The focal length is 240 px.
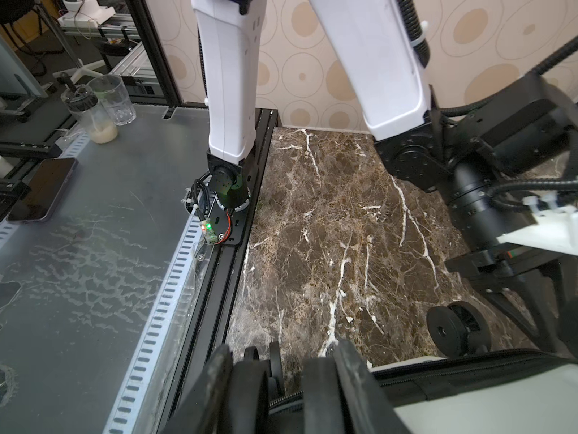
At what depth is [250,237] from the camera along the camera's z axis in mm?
468

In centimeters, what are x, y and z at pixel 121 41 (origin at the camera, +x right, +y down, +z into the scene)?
(-66.1, -64.4, 93.7)

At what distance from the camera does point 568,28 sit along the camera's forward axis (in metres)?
0.483

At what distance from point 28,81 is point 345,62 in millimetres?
2942

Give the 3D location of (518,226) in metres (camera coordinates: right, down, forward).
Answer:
(0.211, 0.008, 0.228)

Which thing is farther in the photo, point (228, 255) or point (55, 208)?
point (55, 208)

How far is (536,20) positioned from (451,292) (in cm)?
52.1

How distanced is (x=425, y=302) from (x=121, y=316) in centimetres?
49.7

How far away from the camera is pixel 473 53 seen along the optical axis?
0.531 metres

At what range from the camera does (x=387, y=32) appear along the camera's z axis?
0.191 meters

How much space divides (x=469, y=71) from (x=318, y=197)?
44.3cm

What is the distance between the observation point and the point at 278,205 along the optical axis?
51.1cm

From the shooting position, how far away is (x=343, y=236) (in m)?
0.474

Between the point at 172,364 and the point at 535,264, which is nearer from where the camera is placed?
the point at 535,264

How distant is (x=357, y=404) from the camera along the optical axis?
6.6cm

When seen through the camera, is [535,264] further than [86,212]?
No

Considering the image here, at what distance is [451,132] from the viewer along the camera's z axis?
0.851ft
